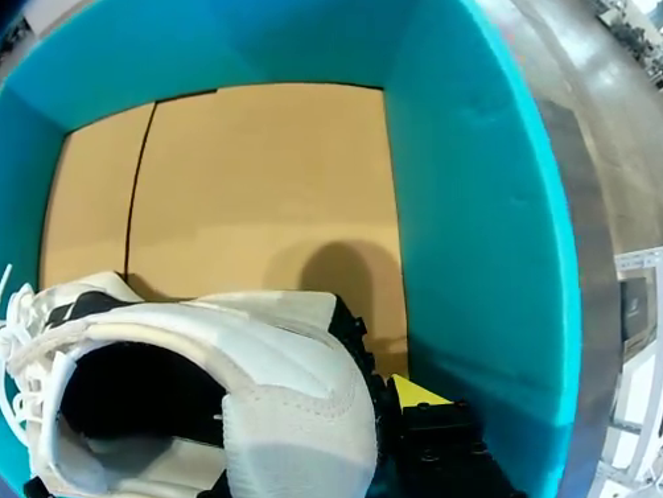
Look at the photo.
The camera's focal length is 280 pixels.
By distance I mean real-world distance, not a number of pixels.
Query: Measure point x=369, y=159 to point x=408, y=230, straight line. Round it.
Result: 7 cm
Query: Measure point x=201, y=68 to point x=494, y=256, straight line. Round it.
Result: 24 cm
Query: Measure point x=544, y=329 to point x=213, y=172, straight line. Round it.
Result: 22 cm
